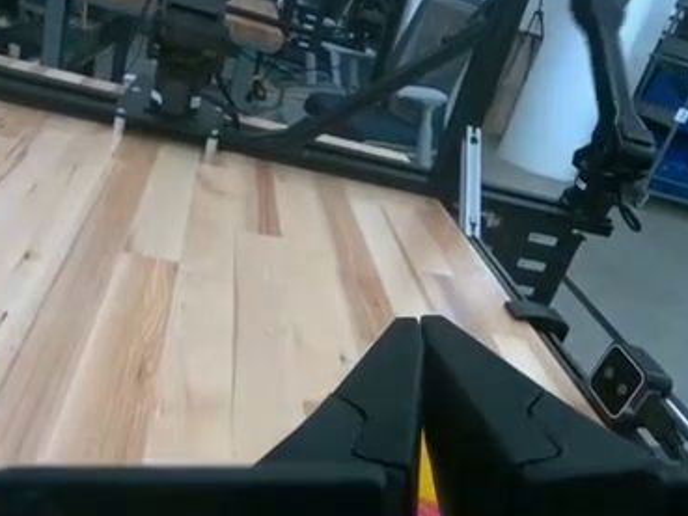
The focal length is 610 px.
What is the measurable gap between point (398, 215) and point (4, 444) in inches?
19.96

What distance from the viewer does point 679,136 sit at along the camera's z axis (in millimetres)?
3946

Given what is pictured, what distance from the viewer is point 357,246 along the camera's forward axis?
61.1 cm

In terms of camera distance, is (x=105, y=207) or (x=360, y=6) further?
(x=360, y=6)

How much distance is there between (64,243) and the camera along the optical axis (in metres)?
0.47

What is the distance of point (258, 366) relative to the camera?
403 millimetres

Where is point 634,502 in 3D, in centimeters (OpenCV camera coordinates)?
(1.8, 1.5, 3.8)

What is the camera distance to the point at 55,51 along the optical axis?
1.93 m

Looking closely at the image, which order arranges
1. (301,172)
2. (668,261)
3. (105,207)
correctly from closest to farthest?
1. (105,207)
2. (301,172)
3. (668,261)

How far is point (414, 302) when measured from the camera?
1.782ft

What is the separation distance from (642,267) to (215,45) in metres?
3.21

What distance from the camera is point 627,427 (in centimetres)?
44.7

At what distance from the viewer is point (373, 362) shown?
0.280ft

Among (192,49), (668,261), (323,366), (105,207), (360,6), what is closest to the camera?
(323,366)

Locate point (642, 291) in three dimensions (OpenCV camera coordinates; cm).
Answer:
(149.6, 16.8, 296.5)

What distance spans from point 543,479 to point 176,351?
0.36 meters

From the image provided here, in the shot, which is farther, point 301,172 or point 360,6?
point 360,6

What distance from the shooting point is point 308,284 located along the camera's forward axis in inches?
20.33

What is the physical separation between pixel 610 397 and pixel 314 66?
2562mm

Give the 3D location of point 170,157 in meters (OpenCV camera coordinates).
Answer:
(-0.194, -0.114, 0.682)

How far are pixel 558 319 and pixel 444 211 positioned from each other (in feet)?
0.84

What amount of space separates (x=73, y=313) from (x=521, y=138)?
12.504ft
